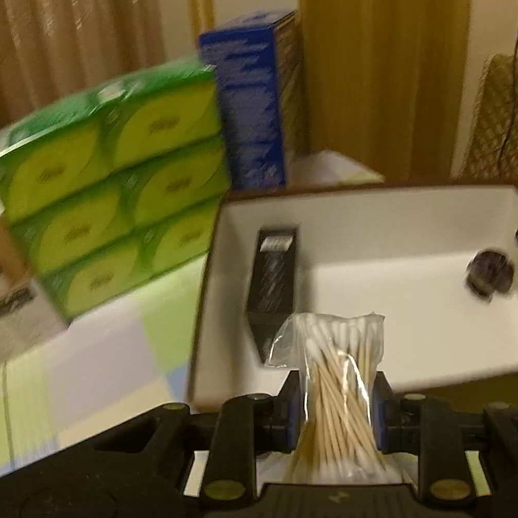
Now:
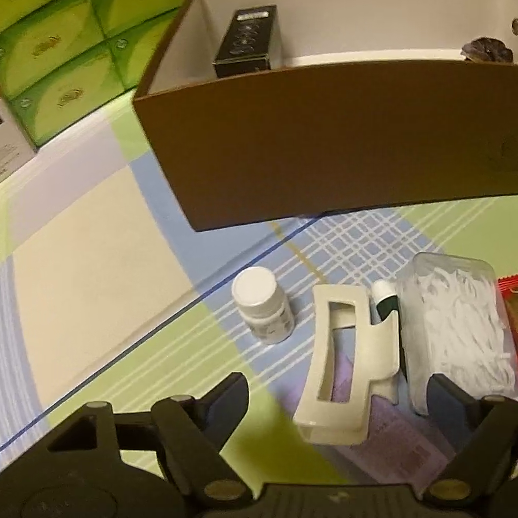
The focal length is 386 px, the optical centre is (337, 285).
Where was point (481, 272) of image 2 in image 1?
out of view
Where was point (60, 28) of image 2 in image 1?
[91, 217]
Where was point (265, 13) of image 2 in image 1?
[288, 242]
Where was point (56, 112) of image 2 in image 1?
[87, 293]
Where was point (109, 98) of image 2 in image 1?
[137, 283]
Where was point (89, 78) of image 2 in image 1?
[118, 265]
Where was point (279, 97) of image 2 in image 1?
hidden
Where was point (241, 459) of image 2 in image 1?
out of view
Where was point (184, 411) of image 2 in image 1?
on the gripper
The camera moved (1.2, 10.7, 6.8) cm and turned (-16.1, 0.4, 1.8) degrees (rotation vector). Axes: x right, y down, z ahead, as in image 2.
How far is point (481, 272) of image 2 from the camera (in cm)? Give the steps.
In image 1: out of view, so can't triangulate
Depth by eye ≈ 21.1 cm
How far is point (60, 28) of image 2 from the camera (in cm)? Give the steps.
In image 1: (91, 217)
Lens distortion: too large to triangulate
Depth by eye ≈ 25.3 cm
